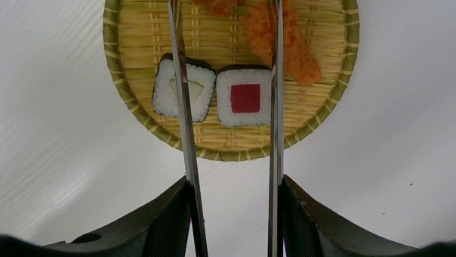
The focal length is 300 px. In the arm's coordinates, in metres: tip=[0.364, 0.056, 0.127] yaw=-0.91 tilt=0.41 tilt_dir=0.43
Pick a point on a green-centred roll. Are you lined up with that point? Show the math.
Green-centred roll: at (198, 91)
Going straight down, the gripper lands at: (225, 119)
Gap right in the picture ≈ -0.018 m
Gap up in the picture ≈ 0.021 m
Picture right, in the arm's axes = (cos(yaw), sin(yaw)) = (cos(-0.91), sin(-0.91)) = (0.614, -0.790)
Picture up, in the arm's axes = (-sin(yaw), cos(yaw)) = (0.790, 0.614)
Move = gap right * picture right + gap up * picture up = -0.018 * (0.614, -0.790) + 0.021 * (0.790, 0.614) = (0.006, 0.027) m
Target = tip + move = (0.364, 0.056) + (0.006, 0.027) = (0.370, 0.083) m
Distance to move = sqrt(0.006^2 + 0.027^2) = 0.028 m
Lined up (within 0.02 m)? 0.028 >= 0.02, so no
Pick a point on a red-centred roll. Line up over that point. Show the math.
Red-centred roll: at (244, 97)
Going straight down, the gripper lands at: (225, 119)
Gap right in the picture ≈ 0.014 m
Gap up in the picture ≈ 0.016 m
Picture right, in the arm's axes = (cos(yaw), sin(yaw)) = (cos(-0.91), sin(-0.91)) = (0.614, -0.790)
Picture up, in the arm's axes = (-sin(yaw), cos(yaw)) = (0.790, 0.614)
Move = gap right * picture right + gap up * picture up = 0.014 * (0.614, -0.790) + 0.016 * (0.790, 0.614) = (0.021, -0.001) m
Target = tip + move = (0.364, 0.056) + (0.021, -0.001) = (0.385, 0.055) m
Distance to move = sqrt(0.021^2 + (-0.001)^2) = 0.021 m
Lined up before the move (within 0.02 m)? 0.021 >= 0.02, so no
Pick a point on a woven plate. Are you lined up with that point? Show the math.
Woven plate: at (112, 31)
Going straight down, the gripper lands at: (225, 119)
Gap right in the picture ≈ -0.074 m
Gap up in the picture ≈ 0.060 m
Picture right, in the arm's axes = (cos(yaw), sin(yaw)) = (cos(-0.91), sin(-0.91)) = (0.614, -0.790)
Picture up, in the arm's axes = (-sin(yaw), cos(yaw)) = (0.790, 0.614)
Move = gap right * picture right + gap up * picture up = -0.074 * (0.614, -0.790) + 0.060 * (0.790, 0.614) = (0.002, 0.095) m
Target = tip + move = (0.364, 0.056) + (0.002, 0.095) = (0.366, 0.151) m
Distance to move = sqrt(0.002^2 + 0.095^2) = 0.095 m
Lined up (within 0.02 m)? 0.095 >= 0.02, so no
